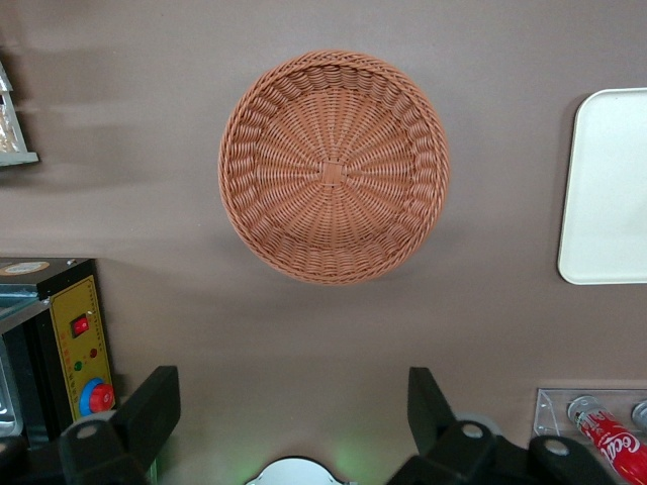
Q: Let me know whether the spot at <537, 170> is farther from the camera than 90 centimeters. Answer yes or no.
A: no
